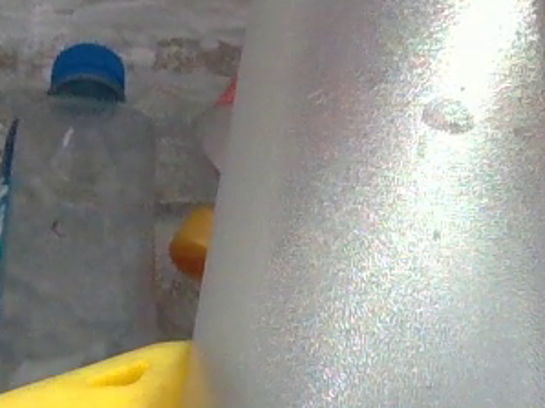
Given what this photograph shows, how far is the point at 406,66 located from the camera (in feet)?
0.30

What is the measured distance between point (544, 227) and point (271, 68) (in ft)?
0.14

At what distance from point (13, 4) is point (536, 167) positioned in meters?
0.36

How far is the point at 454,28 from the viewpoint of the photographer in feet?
0.31

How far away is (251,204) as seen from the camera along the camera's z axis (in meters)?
0.09

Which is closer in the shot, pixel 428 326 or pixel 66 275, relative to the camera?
pixel 428 326

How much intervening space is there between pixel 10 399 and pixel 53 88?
0.849 feet

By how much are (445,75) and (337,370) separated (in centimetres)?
3.9

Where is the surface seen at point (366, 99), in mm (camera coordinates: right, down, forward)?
(12, -13, 91)

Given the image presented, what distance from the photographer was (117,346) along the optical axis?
0.982 ft

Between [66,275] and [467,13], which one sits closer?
[467,13]

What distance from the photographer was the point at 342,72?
0.09m

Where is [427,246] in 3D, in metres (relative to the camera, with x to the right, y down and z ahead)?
(0.018, 0.005, 0.083)

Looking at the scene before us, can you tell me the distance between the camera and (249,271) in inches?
3.43

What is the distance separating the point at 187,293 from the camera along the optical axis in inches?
12.51

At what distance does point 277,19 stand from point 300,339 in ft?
0.15

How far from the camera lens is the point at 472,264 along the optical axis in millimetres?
81

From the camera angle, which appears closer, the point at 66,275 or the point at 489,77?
the point at 489,77

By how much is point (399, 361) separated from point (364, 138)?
2.7 cm

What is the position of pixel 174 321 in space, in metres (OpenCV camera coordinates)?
(-0.038, 0.046, 0.310)

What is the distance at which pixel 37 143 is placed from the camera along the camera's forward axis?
34.1 cm
